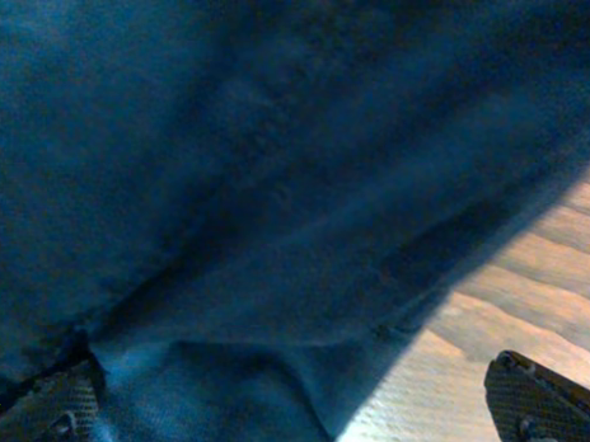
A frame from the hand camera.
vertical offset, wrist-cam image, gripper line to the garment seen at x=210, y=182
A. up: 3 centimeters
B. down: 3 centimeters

A

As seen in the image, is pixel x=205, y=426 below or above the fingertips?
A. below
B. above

A

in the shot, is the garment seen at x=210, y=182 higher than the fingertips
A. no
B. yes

B

